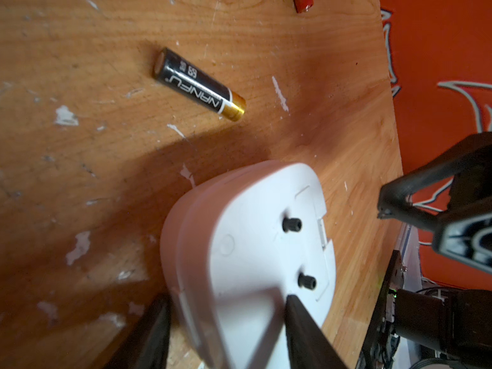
Operator: Is the gripper more to the left than the black-and-gold AA battery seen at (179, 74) is? Write 1 for yes and 0 for no.
Robot: 0
Operator: How much more must the gripper move forward for its fingers to be level with the black-and-gold AA battery? (in m)
Robot: 0.042
